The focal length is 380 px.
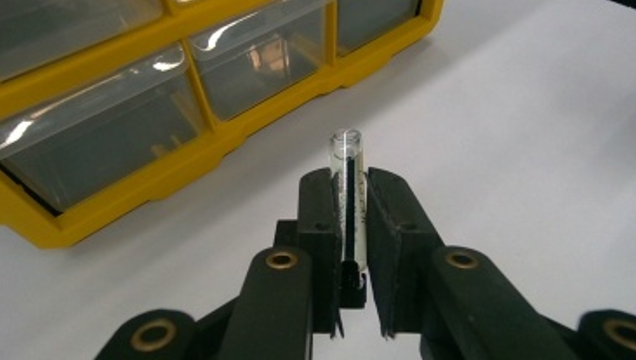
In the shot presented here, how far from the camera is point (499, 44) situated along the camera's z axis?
1.269 feet

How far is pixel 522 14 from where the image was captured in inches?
16.53

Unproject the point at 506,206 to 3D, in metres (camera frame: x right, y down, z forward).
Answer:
(0.135, 0.019, 0.272)

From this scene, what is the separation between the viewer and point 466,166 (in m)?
0.294

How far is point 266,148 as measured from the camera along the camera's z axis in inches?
12.08

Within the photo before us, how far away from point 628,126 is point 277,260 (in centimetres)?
36.5

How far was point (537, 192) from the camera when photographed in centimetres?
27.9

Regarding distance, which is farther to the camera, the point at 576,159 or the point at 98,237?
the point at 576,159

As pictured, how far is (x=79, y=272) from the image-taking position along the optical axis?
244 millimetres

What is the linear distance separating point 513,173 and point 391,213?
0.245 m

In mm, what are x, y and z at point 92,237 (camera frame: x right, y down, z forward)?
(-158, 40, 260)

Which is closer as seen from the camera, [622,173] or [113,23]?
[113,23]

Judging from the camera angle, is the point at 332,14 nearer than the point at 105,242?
No

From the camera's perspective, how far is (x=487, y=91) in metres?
0.344

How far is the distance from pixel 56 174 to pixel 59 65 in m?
0.073

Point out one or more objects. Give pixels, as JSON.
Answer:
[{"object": "small clear glass vial", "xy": [346, 193]}]

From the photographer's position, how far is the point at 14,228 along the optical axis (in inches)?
8.34

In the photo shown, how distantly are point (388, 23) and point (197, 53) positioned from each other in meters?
0.201
